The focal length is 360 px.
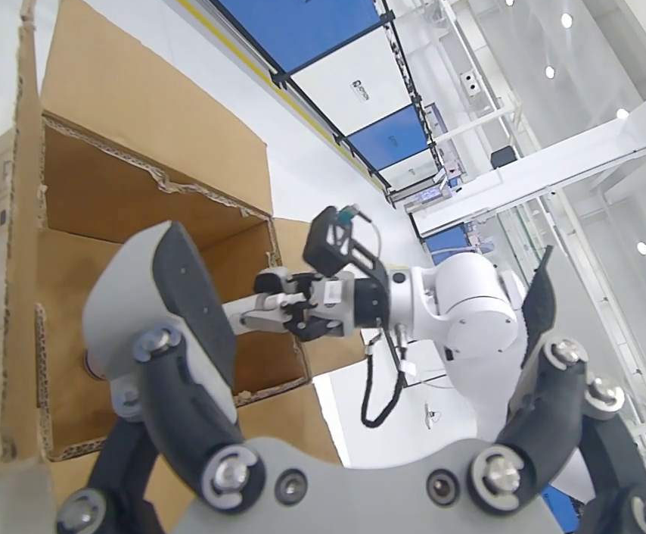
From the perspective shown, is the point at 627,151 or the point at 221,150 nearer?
the point at 221,150

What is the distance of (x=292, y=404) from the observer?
42.4 cm

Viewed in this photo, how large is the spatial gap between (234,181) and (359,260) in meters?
0.219

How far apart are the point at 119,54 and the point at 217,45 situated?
228.9cm

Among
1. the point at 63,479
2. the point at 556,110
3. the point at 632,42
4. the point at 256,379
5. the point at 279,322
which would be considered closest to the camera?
the point at 63,479

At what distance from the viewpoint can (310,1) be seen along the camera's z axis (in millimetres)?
2273

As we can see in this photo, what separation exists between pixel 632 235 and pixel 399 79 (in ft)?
17.187

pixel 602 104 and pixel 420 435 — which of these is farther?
pixel 602 104

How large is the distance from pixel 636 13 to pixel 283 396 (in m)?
6.485

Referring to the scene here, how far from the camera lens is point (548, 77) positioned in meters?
5.702

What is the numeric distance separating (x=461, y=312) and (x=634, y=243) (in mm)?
7243

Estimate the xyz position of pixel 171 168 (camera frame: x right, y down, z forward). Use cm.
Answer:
(-15.2, -9.9, 37.1)

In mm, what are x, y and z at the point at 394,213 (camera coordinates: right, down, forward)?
(1099, -810, 5420)

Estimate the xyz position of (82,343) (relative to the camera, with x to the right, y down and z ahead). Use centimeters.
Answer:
(-24.6, 7.8, 40.1)

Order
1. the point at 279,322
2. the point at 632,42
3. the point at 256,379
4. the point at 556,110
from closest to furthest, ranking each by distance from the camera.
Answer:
the point at 279,322 < the point at 256,379 < the point at 632,42 < the point at 556,110

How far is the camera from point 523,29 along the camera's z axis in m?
5.675

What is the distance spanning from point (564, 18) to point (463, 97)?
1.923 meters

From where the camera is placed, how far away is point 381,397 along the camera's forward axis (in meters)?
2.742

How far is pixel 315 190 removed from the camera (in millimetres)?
2946

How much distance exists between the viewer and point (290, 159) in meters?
2.675

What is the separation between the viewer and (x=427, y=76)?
19.383 feet

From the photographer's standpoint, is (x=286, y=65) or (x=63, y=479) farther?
(x=286, y=65)

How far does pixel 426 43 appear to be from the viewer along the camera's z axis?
5.834 metres
